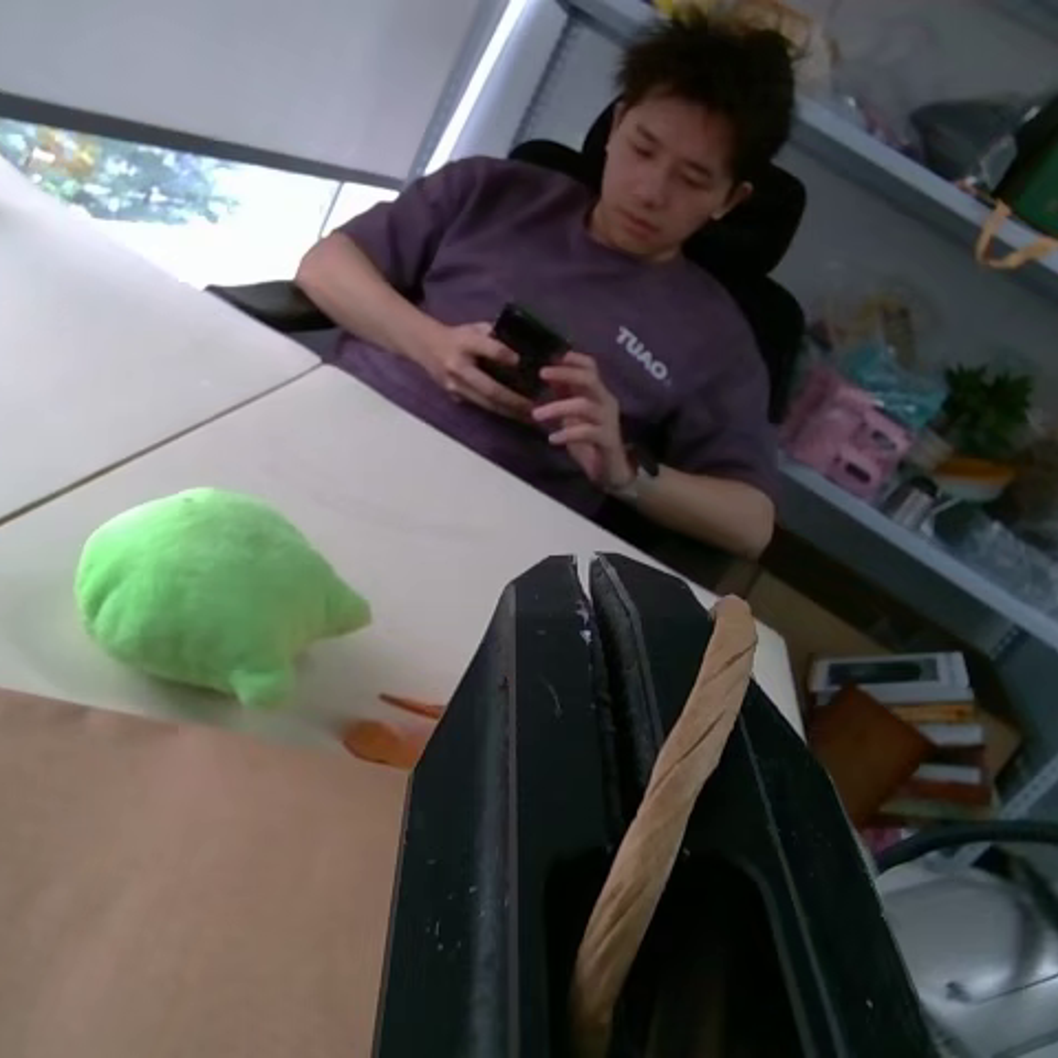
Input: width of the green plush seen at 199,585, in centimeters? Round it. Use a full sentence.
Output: The real width of the green plush seen at 199,585 is roughly 9 centimeters.
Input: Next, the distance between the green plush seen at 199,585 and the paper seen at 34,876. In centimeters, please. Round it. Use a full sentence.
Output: In the real scene, the green plush seen at 199,585 and the paper seen at 34,876 are separated by 10 centimeters, point to point.
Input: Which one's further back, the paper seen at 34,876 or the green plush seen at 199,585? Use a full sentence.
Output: Comparing how far the paper seen at 34,876 and the green plush seen at 199,585 are from the camera, the farther is the green plush.
